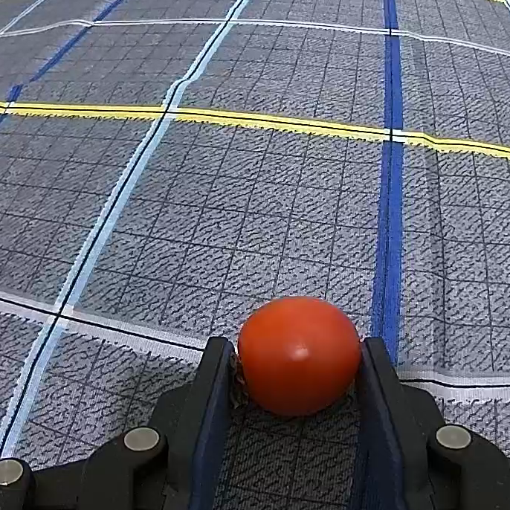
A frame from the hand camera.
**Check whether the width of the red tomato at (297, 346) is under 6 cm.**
yes

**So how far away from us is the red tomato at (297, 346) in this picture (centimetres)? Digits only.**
10.1

